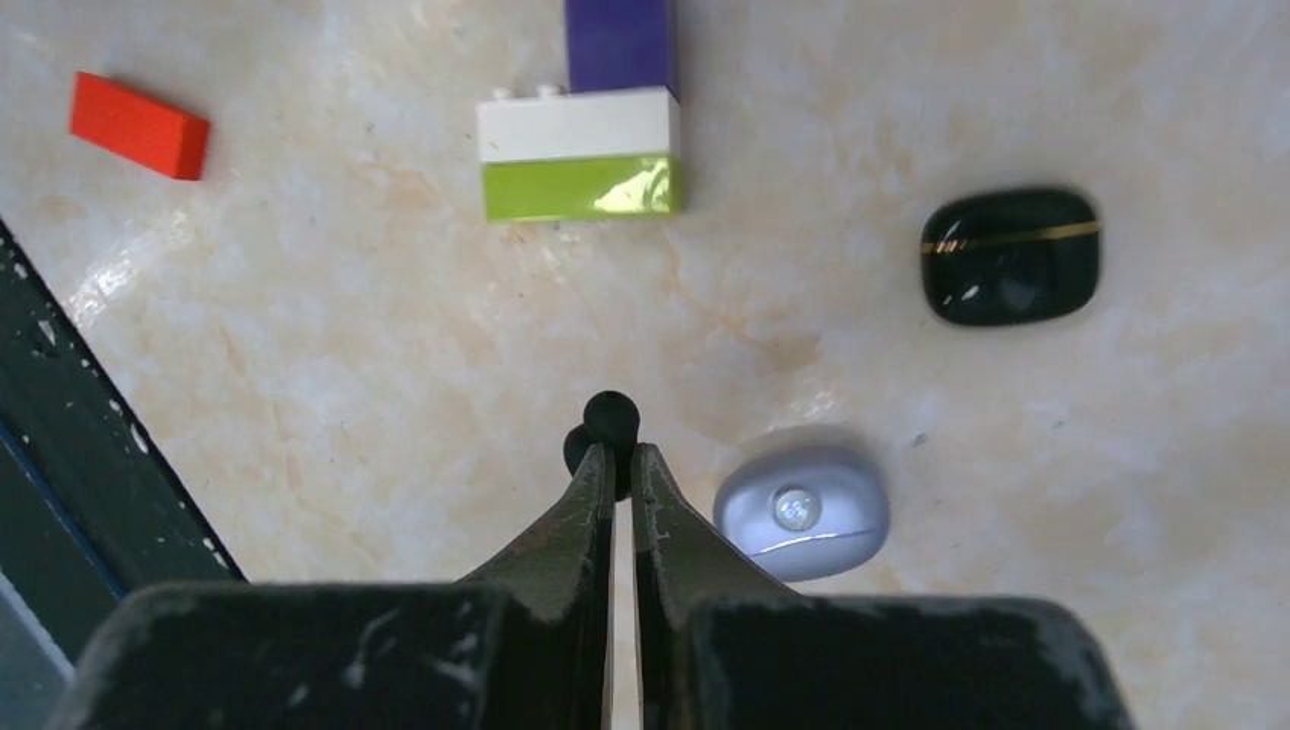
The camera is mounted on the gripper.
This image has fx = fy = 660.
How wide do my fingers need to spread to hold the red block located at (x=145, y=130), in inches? 1.0 in
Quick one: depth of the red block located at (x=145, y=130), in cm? 25.7 cm
